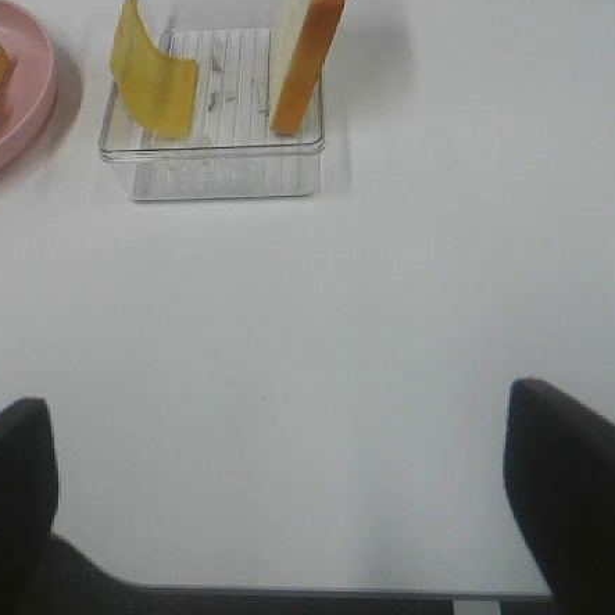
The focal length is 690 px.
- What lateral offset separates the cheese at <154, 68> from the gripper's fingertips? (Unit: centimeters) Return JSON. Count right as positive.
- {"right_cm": -7.3}
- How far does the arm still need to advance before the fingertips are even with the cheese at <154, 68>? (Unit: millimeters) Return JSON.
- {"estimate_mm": 410}
